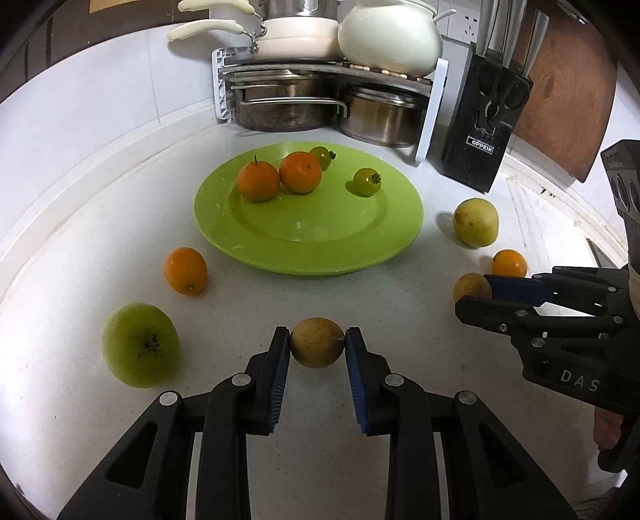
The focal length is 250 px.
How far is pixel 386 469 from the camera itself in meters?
0.099

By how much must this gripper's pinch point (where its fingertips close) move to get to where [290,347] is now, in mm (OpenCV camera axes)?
(-13, 2, -15)

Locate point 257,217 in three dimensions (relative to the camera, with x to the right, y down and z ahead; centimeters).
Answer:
(-5.4, -4.9, 21.4)

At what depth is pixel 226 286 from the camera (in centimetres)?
17.1

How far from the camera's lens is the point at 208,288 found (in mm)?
169

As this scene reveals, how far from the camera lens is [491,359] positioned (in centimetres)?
14.1

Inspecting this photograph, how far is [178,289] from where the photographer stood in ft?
0.489

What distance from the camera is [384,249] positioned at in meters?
0.178

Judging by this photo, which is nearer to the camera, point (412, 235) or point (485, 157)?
point (412, 235)

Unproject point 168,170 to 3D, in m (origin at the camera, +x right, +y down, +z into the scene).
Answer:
(-0.216, -0.147, 0.288)

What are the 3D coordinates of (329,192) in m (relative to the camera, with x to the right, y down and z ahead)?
(0.013, -0.082, 0.247)

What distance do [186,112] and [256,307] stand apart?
431mm

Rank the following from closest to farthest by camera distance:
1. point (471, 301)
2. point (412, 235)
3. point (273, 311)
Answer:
point (471, 301), point (273, 311), point (412, 235)

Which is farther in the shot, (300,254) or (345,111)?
(345,111)

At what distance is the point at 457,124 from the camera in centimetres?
25.8

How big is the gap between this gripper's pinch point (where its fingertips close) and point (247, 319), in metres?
0.053

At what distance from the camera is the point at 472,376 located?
0.439 feet

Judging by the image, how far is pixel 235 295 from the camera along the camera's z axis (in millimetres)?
167

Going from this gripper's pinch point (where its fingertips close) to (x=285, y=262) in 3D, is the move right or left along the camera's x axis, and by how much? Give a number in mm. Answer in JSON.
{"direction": "left", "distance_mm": 21}

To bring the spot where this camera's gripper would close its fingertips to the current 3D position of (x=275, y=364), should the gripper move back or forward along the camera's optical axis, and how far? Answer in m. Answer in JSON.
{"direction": "back", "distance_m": 0.043}

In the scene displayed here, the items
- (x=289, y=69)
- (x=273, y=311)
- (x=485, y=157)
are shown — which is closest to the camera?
(x=273, y=311)

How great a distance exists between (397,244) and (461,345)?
3.59 inches

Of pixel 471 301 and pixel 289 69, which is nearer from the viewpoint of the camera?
pixel 471 301

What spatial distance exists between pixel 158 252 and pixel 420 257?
0.770 feet

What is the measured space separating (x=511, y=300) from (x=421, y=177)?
0.227 metres

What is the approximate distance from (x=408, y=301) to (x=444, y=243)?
0.286 ft

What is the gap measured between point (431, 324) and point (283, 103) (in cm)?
34.5
